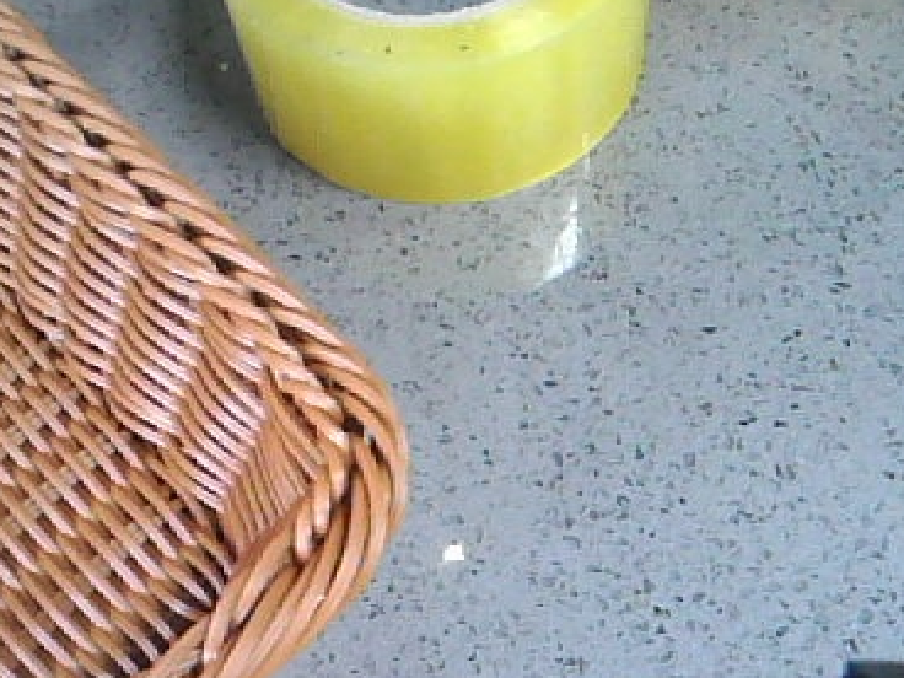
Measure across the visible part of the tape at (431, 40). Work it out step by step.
Real size ≈ 10.3 cm
Edge pixels: (244, 58), (644, 58)
Size in pixels = 644 − 244 = 400 px
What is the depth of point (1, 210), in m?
0.286
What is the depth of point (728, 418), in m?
0.283
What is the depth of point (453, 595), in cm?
26.8
